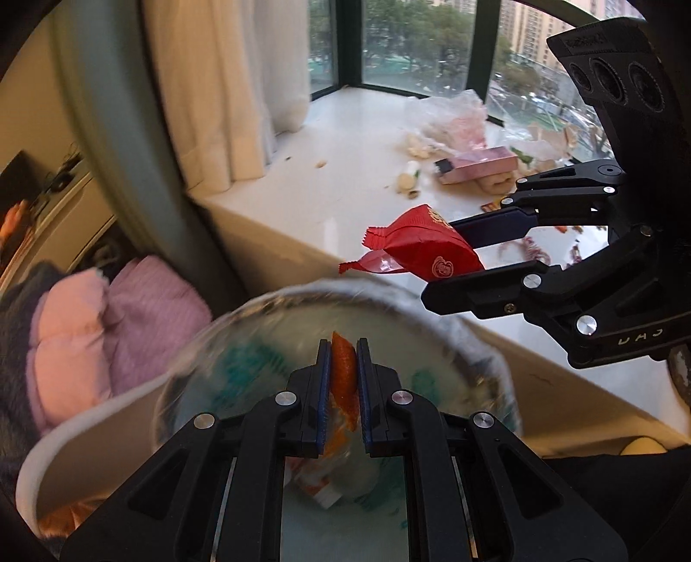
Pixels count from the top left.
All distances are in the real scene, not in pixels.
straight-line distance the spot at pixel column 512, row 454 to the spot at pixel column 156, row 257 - 57.4 centimeters
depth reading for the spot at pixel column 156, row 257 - 43.0 centimeters
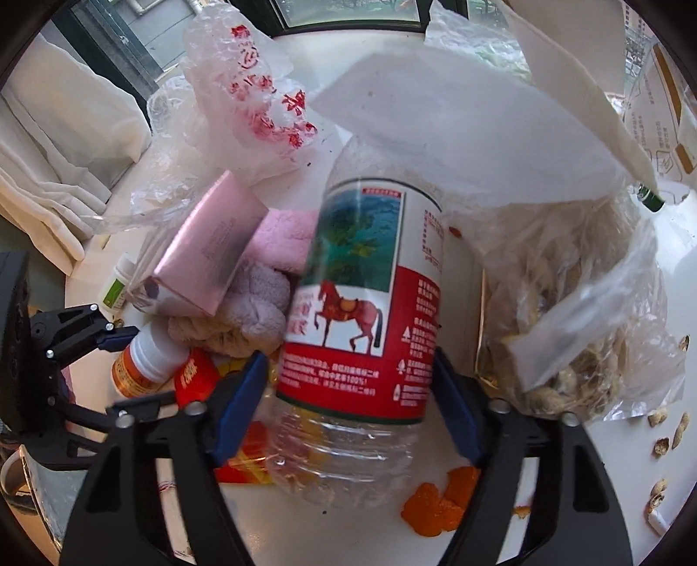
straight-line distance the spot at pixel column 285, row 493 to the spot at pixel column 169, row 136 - 32.7 centimeters
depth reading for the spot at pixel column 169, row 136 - 19.9 centimeters
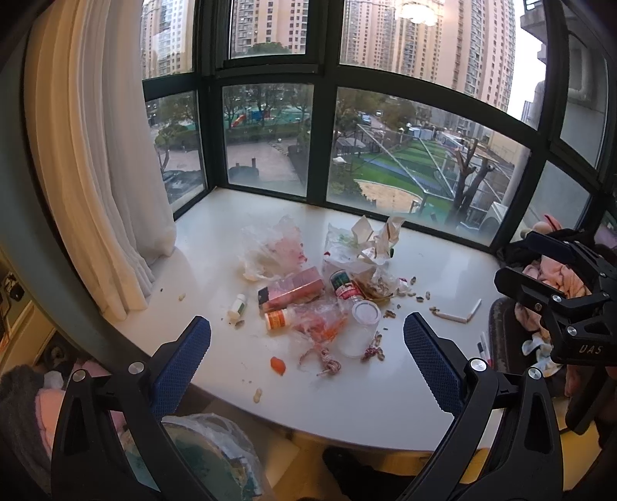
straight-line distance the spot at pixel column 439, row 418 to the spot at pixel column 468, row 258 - 63.6 centimeters
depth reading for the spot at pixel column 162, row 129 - 66.1 centimeters
